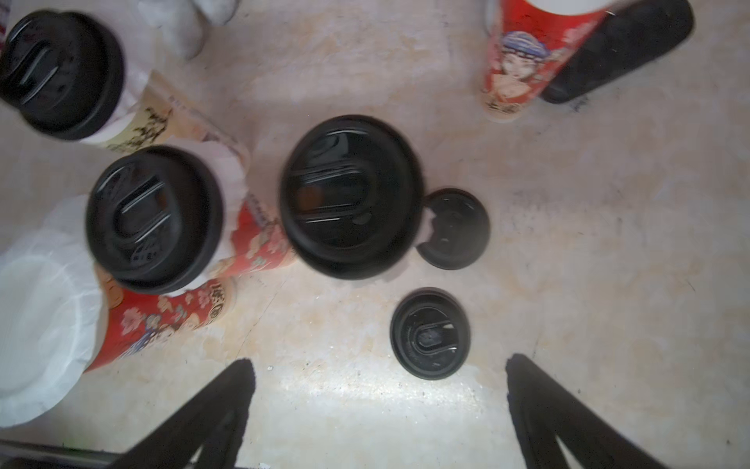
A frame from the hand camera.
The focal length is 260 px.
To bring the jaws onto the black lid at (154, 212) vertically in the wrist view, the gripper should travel 1 inch up.
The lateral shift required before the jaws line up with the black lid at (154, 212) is 5 inches left.
